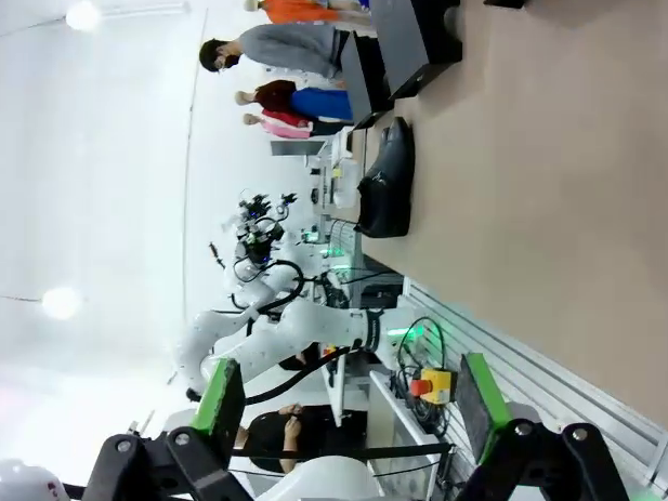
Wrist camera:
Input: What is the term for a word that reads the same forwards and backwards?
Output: A palindrome
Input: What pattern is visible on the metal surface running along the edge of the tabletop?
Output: Long parallel grooves
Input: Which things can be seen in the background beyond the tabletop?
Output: The background contains white robot arms, people, clothed mannequins and black cables.
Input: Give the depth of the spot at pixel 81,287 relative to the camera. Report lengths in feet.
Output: about 15.0 feet
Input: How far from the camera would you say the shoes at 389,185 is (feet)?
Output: about 2.6 feet
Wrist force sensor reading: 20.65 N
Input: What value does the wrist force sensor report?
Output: The wrist force sensor reports 20.65 N.
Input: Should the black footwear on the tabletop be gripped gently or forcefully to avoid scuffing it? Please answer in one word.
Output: Gently
